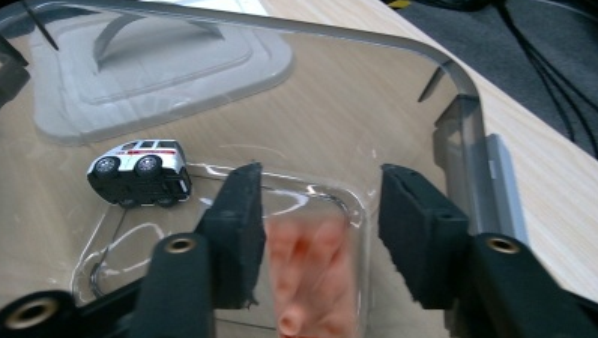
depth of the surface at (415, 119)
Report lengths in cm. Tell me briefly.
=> Roughly 17.4 centimetres from the viewpoint.
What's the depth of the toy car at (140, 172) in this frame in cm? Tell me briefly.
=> Close to 20.9 centimetres.
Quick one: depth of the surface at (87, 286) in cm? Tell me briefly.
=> Looks like 21.7 centimetres.
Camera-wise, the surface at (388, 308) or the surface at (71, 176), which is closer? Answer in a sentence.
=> I'd say the surface at (388, 308).
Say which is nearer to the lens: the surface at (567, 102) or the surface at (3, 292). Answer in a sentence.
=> That's the surface at (3, 292).
